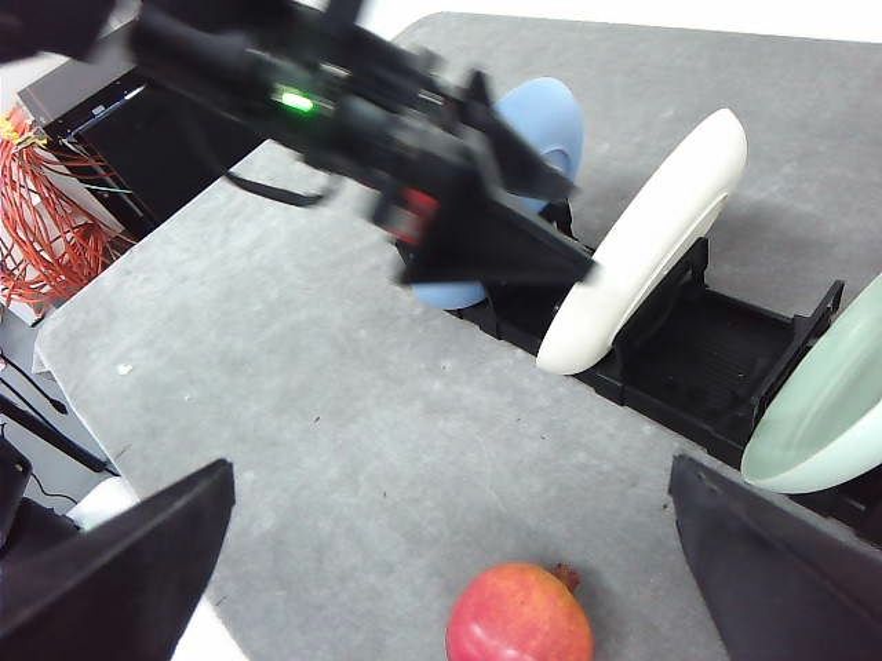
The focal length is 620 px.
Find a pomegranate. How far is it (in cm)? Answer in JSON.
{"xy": [518, 612], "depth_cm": 32.6}
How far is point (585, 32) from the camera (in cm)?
83.4
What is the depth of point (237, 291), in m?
0.72
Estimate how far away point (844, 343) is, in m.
0.41
